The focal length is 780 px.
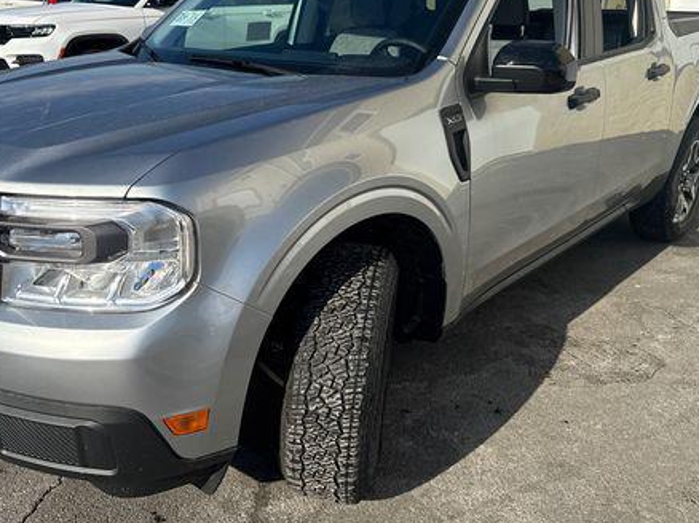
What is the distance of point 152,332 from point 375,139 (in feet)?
3.00

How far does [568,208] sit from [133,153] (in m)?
2.21

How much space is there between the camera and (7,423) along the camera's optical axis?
1.89m

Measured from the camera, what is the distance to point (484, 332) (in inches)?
149

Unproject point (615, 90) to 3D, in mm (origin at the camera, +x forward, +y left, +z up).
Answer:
(3704, -1238, 804)

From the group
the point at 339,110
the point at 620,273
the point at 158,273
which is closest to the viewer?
the point at 158,273

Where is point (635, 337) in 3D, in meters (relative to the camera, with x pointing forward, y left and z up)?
(3.85, -1.37, -0.36)

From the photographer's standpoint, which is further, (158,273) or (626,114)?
(626,114)

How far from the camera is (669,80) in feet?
14.3

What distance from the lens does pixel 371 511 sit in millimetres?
2503

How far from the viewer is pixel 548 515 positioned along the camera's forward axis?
8.32 feet

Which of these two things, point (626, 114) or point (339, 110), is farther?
point (626, 114)

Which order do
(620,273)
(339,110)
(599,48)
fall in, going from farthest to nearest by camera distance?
(620,273)
(599,48)
(339,110)

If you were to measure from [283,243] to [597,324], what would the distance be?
95.9 inches

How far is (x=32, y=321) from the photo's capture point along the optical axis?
1813 millimetres

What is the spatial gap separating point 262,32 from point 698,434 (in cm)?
232

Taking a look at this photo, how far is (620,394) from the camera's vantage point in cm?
330

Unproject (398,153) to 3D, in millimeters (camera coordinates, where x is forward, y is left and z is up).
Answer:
(2373, -147, 329)

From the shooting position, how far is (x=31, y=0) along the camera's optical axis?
15.5 m

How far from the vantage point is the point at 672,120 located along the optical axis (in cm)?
451

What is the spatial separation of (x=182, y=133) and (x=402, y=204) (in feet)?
2.42

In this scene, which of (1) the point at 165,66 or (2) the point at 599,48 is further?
(2) the point at 599,48

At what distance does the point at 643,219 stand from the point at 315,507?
11.1 feet
